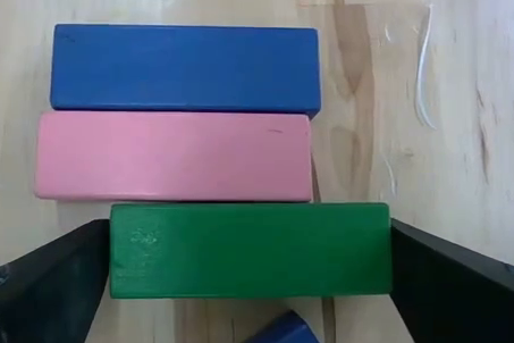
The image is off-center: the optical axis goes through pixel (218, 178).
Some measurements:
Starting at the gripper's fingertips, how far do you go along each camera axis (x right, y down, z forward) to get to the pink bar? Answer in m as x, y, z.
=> [-0.022, -0.023, -0.015]
